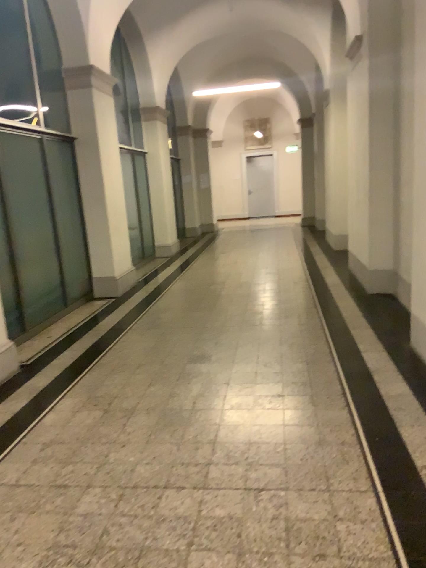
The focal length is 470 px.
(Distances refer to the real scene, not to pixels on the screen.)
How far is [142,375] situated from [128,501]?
154cm

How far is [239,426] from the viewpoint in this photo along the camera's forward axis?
2863 mm

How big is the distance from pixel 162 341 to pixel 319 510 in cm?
265

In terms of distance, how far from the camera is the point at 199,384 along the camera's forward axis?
351cm

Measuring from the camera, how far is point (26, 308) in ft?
15.7

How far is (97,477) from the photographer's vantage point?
246cm

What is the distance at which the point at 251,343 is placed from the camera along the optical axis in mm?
4285

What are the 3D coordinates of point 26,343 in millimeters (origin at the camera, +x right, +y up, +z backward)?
(-1747, -623, -4426)

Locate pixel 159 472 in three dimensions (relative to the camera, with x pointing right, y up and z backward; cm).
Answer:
(-27, -102, -246)

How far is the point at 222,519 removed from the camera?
2.09 m

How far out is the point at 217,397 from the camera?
3.27 meters

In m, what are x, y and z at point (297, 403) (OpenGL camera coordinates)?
(0.56, -0.83, -3.10)

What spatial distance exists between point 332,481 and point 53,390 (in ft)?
7.25

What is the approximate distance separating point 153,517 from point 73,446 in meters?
0.86

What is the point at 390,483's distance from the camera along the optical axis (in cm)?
223

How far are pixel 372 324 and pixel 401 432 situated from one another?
1.99m

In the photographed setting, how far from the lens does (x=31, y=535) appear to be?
2078 millimetres

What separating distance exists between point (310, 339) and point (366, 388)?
1.07 meters
